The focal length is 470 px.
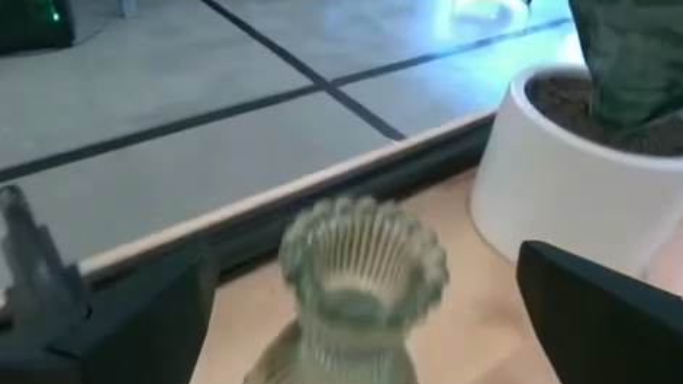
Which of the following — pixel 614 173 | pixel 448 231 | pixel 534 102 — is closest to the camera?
pixel 614 173

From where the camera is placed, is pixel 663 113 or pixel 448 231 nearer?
pixel 663 113

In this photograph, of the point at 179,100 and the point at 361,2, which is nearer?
the point at 179,100

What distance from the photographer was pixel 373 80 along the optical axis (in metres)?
2.375

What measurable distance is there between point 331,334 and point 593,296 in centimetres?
5.4

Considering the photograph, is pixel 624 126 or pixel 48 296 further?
pixel 624 126

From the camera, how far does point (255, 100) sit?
211.1 centimetres

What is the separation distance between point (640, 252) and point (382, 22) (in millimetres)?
3034

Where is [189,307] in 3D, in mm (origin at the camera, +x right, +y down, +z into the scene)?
(-29, 22, 90)

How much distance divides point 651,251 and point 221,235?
0.677 ft

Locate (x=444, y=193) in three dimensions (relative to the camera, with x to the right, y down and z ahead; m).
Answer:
(0.061, 0.001, 0.281)

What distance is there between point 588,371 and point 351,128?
194.9 centimetres

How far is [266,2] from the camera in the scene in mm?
3128

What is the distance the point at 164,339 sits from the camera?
0.080 meters

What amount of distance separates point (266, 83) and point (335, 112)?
412mm

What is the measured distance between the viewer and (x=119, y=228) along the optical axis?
1.449 meters

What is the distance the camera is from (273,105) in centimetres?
210.0

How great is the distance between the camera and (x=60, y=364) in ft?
0.181

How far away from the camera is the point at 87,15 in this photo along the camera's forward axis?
2681mm

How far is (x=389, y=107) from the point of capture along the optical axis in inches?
85.71

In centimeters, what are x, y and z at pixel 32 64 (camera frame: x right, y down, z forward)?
(-148.3, -61.3, 218.1)

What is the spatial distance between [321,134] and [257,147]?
0.276 m

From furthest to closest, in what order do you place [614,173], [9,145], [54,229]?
[9,145], [54,229], [614,173]
